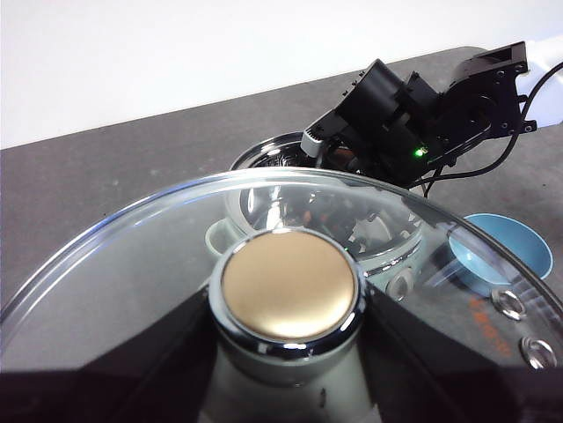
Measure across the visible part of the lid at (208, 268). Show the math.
Physical size ≈ 19.6 cm
Opposite edges: (39, 270), (522, 265)
Apparent size = √((522 − 39)² + (270 − 265)²) = 483 px
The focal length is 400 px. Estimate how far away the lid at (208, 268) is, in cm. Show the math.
Distance = focal length × physical size / apparent size = 400 × 19.6 / 483 = 16.2 cm
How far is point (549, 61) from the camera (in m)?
0.320
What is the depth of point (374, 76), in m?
0.350
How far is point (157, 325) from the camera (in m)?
0.098
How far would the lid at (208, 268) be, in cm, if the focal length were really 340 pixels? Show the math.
Distance = focal length × physical size / apparent size = 340 × 19.6 / 483 = 13.8 cm
